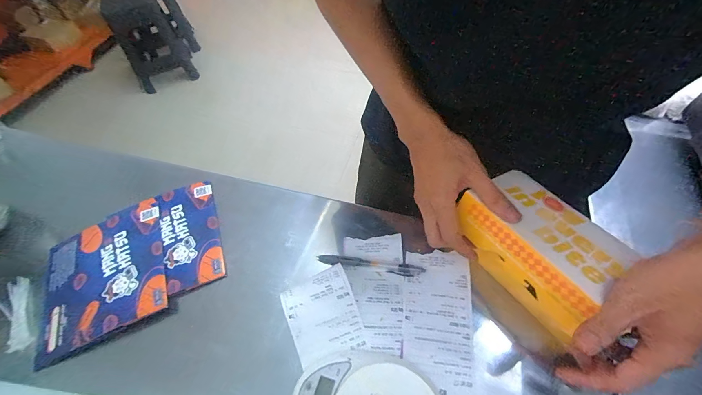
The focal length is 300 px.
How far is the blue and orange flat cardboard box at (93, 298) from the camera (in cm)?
40.0
